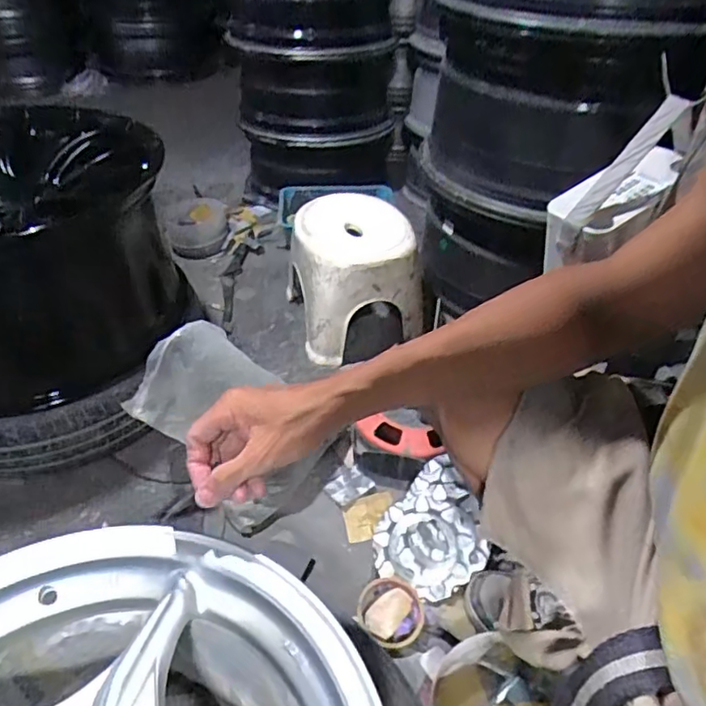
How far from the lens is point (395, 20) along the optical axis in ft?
4.955

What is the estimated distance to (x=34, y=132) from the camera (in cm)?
94.6

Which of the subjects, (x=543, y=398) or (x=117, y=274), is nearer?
(x=543, y=398)

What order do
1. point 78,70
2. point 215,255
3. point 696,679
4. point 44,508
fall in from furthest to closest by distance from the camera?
point 78,70 > point 215,255 > point 44,508 > point 696,679

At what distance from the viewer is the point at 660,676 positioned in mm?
366

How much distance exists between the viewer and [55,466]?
0.875m

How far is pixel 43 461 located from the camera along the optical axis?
2.822ft

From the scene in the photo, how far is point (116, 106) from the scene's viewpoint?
6.849 feet

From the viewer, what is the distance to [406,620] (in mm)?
734

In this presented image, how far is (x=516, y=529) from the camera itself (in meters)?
0.522

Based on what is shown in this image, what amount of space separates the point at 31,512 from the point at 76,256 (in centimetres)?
39.7

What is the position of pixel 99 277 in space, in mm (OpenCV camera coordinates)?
(-418, -125, 936)

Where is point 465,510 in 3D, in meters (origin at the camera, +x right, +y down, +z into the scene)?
(0.161, 0.226, 0.814)

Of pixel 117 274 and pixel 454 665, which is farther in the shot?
pixel 117 274

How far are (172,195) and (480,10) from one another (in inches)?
42.34

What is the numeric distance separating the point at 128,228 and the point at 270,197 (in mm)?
621

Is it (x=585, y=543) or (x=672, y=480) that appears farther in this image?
(x=585, y=543)

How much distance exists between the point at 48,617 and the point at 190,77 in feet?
6.604

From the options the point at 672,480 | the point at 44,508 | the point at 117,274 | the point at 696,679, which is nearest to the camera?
the point at 696,679

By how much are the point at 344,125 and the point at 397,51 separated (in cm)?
30.6

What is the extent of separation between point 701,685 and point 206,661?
0.396m

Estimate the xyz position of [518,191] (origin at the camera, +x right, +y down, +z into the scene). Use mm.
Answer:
(253, -247, 867)

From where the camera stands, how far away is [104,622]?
0.481m
